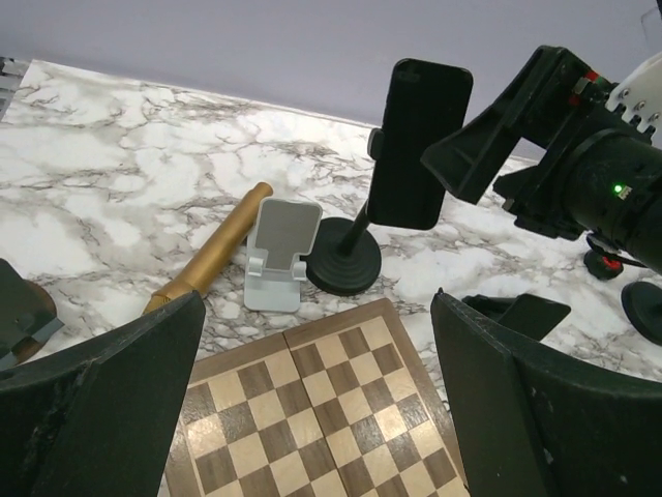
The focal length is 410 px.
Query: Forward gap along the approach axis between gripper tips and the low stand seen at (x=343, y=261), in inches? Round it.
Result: 10in.
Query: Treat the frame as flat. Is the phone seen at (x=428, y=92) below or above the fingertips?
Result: Above.
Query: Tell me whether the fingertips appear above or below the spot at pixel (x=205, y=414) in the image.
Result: Above.
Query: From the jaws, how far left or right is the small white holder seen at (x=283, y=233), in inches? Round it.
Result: Left: 2in.
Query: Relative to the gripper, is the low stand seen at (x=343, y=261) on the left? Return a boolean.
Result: False
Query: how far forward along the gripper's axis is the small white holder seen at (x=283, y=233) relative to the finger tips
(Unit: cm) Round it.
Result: 21cm.
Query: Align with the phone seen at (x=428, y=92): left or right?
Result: Right.
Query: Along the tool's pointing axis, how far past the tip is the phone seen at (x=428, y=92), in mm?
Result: 245mm.
